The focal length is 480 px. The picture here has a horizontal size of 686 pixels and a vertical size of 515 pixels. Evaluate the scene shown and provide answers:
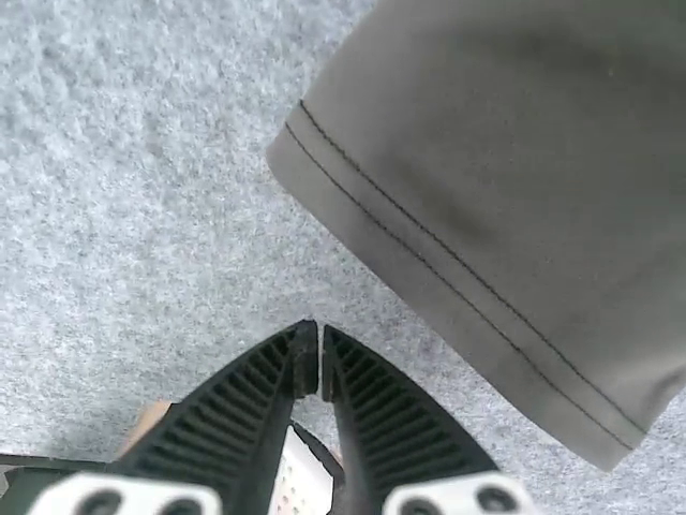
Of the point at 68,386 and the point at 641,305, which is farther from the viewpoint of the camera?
the point at 68,386

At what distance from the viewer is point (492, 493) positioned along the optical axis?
7.5 cm

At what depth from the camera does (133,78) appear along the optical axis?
0.178m

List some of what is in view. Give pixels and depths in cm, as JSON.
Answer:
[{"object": "folded olive-grey shirt", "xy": [515, 172], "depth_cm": 18.4}]

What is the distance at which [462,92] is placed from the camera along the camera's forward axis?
0.568 ft

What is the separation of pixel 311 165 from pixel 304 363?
0.093 metres

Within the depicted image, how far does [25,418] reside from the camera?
268 mm

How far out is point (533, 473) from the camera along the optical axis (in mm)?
272

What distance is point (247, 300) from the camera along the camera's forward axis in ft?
0.732

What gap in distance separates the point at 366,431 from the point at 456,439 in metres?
0.017

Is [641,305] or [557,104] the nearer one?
[557,104]

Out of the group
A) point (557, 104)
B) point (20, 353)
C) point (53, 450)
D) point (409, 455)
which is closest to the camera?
point (409, 455)

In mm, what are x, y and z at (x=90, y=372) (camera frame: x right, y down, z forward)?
(-135, 59, 249)

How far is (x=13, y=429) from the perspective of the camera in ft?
0.896

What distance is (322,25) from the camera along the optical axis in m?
0.167

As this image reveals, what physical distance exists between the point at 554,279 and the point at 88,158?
0.195 metres

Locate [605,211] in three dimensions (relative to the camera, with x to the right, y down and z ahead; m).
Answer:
(0.097, -0.018, 0.188)

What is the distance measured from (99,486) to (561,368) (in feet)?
0.626
